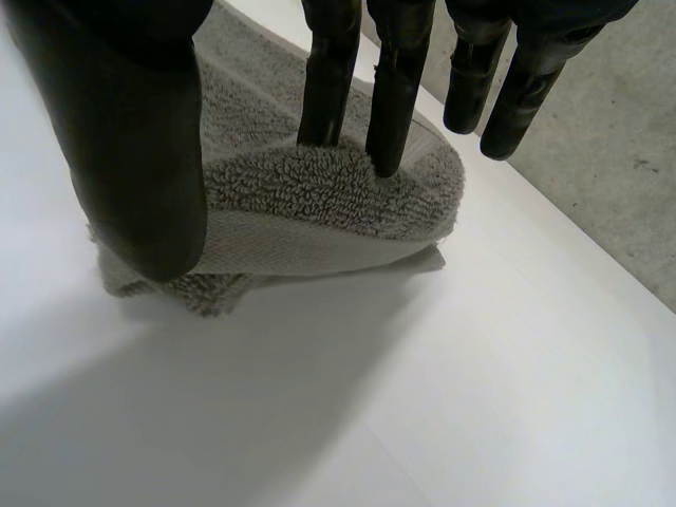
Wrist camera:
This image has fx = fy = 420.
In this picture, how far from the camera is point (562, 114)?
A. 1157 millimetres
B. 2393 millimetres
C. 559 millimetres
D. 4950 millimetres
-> C
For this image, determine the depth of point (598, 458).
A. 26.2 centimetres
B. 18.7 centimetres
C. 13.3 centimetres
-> A
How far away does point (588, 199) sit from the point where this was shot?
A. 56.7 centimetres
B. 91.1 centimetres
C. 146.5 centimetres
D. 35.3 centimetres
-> A
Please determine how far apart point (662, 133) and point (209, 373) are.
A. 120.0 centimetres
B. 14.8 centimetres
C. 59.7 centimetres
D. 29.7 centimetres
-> C
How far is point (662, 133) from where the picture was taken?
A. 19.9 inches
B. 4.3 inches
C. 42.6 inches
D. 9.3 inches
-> A
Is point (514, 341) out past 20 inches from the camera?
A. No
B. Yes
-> A
